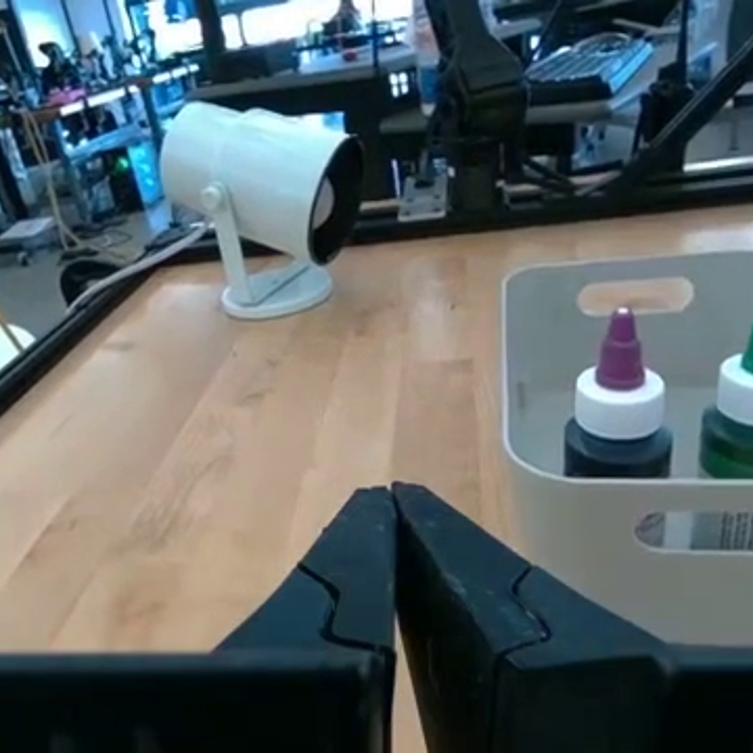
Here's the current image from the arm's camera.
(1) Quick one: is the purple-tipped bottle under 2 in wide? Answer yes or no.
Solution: Yes.
